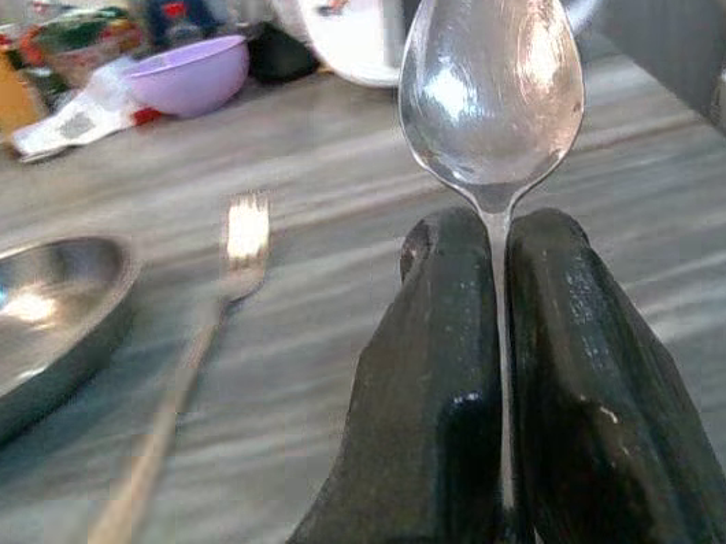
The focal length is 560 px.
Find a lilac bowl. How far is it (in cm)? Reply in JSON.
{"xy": [186, 81], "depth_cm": 59.6}
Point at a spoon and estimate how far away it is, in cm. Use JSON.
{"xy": [491, 88], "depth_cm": 12.0}
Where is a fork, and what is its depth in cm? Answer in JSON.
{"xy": [248, 229], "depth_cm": 33.7}
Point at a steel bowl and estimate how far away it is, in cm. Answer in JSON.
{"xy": [65, 289], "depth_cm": 28.7}
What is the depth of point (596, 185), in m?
0.293
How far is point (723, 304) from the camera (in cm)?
19.8
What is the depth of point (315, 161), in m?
0.419
